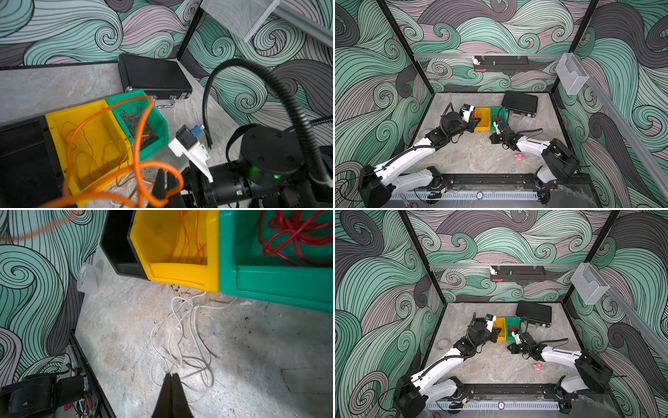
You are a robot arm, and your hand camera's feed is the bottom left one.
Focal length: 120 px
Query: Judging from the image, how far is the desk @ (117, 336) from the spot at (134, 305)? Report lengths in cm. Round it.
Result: 9 cm.
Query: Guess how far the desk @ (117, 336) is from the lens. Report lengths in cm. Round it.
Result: 29 cm.
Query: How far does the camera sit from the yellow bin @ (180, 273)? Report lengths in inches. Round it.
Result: 6 in.
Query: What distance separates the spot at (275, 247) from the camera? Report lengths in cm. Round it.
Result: 12 cm.
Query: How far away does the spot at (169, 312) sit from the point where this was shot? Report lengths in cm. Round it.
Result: 20 cm.
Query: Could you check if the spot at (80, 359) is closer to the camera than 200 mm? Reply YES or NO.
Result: NO.
